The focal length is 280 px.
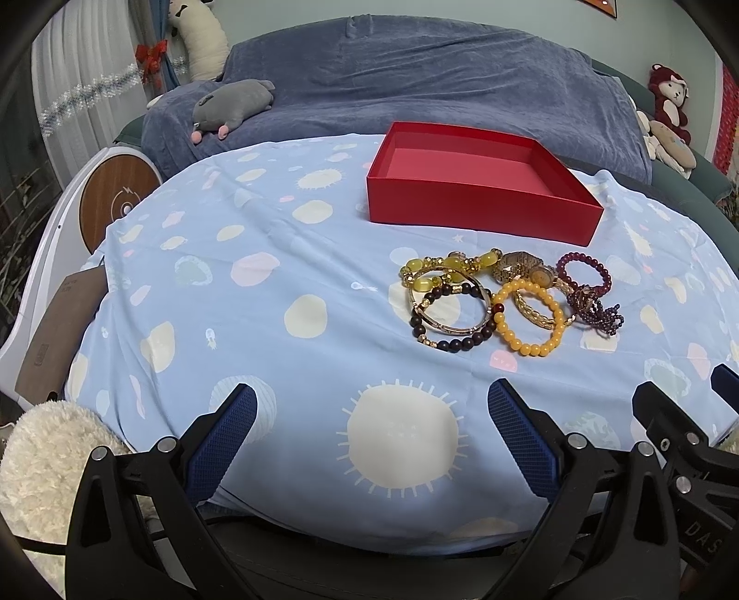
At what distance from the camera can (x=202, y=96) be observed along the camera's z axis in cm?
90.2

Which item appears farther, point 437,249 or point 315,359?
point 437,249

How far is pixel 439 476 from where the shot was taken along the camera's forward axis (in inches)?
4.75

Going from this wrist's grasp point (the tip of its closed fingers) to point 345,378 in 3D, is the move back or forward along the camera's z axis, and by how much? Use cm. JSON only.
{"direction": "forward", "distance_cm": 3.3}

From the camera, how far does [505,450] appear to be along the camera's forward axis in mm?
125

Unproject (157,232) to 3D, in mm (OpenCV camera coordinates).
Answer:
(-296, -94, 307)

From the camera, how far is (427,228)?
0.854 feet

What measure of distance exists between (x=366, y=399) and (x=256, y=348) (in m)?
0.08

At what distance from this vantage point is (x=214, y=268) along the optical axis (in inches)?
9.48

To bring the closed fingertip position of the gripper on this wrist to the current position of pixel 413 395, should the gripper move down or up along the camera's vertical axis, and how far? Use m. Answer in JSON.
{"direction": "down", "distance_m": 0.019}

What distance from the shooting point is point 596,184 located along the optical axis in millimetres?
354

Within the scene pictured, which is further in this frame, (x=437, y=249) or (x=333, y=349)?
(x=437, y=249)

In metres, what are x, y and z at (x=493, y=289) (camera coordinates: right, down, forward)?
(0.096, -0.008, 0.205)

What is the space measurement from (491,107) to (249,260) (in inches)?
47.00

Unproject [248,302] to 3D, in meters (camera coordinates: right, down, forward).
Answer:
(-0.095, 0.002, 0.208)

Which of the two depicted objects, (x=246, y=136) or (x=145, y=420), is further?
(x=246, y=136)

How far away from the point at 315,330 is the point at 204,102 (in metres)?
1.19

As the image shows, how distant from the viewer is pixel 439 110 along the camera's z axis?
2.713 feet

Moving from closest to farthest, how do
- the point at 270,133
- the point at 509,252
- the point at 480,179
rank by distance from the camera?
the point at 509,252 → the point at 480,179 → the point at 270,133

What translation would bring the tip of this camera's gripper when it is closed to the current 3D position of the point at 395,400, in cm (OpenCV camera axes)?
(1.4, 2.1, 2.1)

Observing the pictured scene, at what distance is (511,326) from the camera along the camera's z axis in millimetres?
180

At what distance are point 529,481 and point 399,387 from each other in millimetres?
97

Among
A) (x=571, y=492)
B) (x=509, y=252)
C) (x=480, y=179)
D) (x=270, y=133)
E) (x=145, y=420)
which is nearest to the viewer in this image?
(x=571, y=492)

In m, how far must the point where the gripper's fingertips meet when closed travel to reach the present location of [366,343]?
0.05

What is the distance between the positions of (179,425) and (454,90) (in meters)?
1.37

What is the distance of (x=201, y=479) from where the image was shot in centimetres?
5.9

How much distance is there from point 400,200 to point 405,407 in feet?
0.59
